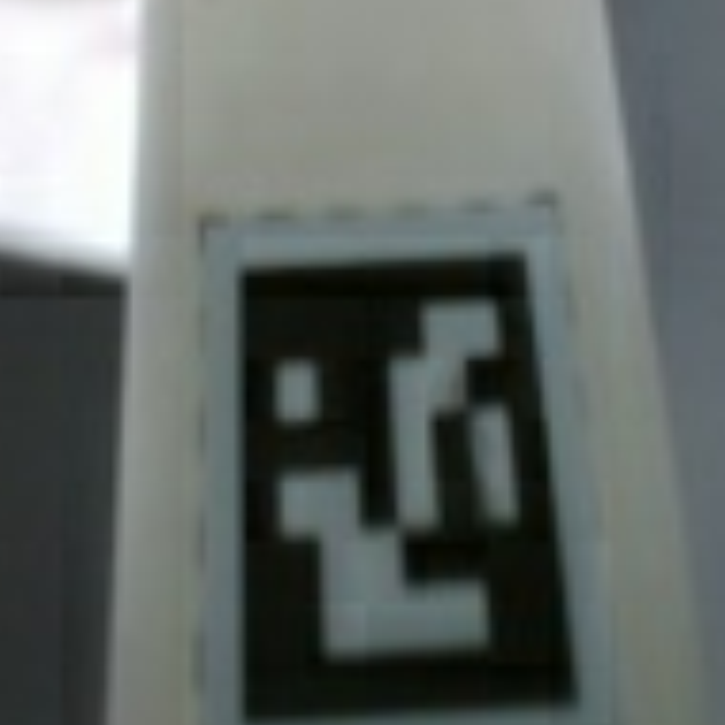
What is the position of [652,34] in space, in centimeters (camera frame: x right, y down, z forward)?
(4.8, -3.0, 20.0)

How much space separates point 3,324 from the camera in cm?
21.1

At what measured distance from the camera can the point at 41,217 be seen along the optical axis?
16.4 centimetres

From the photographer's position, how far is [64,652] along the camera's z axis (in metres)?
0.247

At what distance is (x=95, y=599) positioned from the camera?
24.1cm

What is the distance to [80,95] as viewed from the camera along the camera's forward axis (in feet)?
0.517

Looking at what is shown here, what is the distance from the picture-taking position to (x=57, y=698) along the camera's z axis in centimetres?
25.2

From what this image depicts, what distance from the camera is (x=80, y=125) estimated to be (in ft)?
0.522

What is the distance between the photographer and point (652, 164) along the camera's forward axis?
8.31 inches

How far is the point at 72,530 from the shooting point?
232 mm
